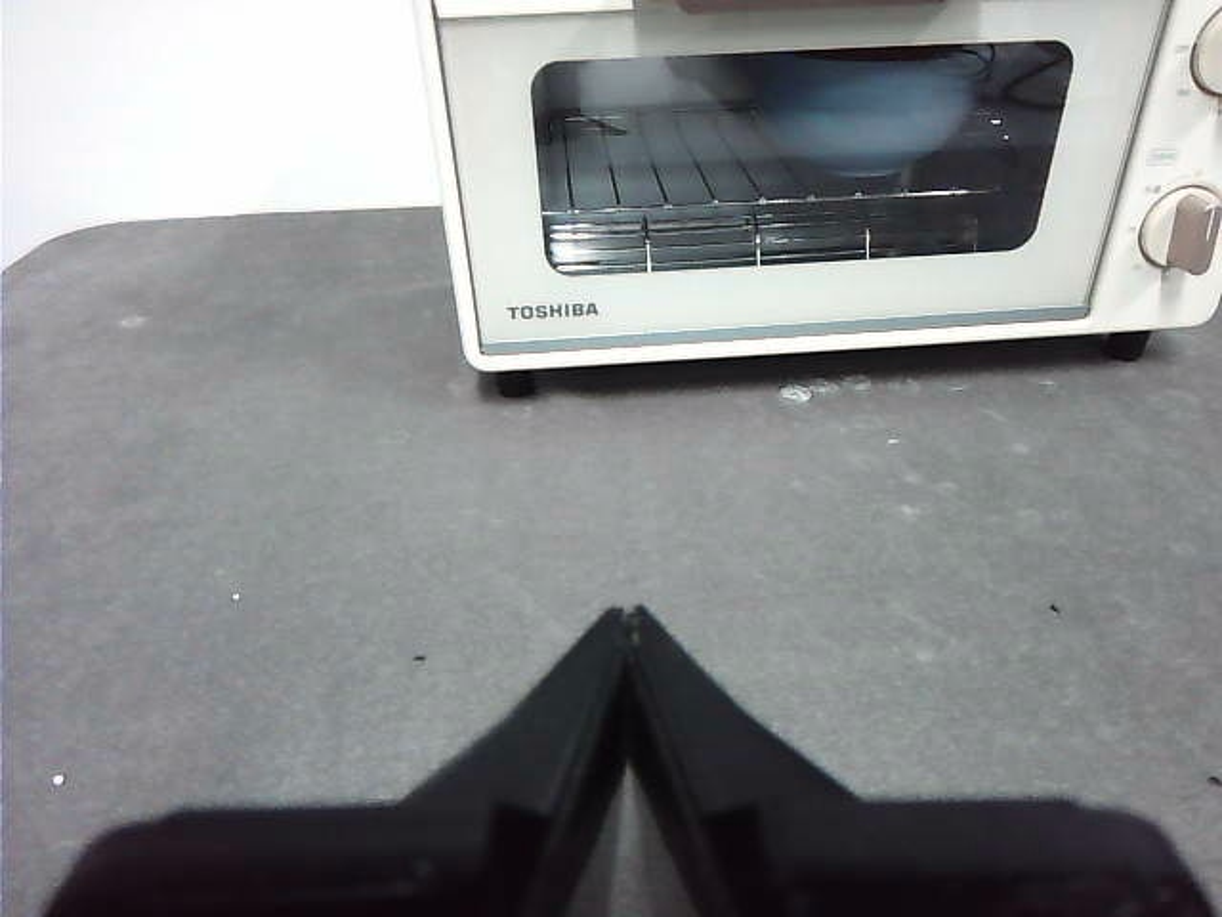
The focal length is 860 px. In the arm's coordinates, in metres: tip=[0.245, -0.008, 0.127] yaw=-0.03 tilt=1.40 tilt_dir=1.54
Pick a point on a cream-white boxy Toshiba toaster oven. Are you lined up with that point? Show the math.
Cream-white boxy Toshiba toaster oven: at (711, 228)
Spot straight below the gripper: below the image
Gap right in the image ≈ 0.036 m
Gap up in the image ≈ 0.291 m
Image right, in the arm's axes = (cos(yaw), sin(yaw)) = (cos(-0.03), sin(-0.03)) = (1.000, -0.030)
Image up, in the arm's axes = (-sin(yaw), cos(yaw)) = (0.030, 1.000)
Move = gap right · image right + gap up · image up = 0.036 · (1.000, -0.030) + 0.291 · (0.030, 1.000) = (0.045, 0.290) m
Target = tip + move = (0.245, -0.008) + (0.045, 0.290) = (0.290, 0.282) m
Length of the move = √(0.045² + 0.290²) = 0.293 m
Lined up (within 0.02 m)? 0.293 ≥ 0.02, so no
